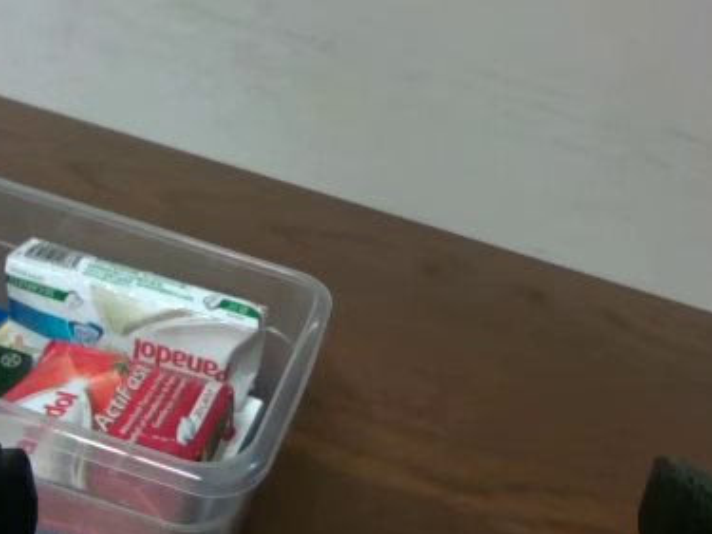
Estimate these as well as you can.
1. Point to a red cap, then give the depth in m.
I can't find the red cap in this picture.
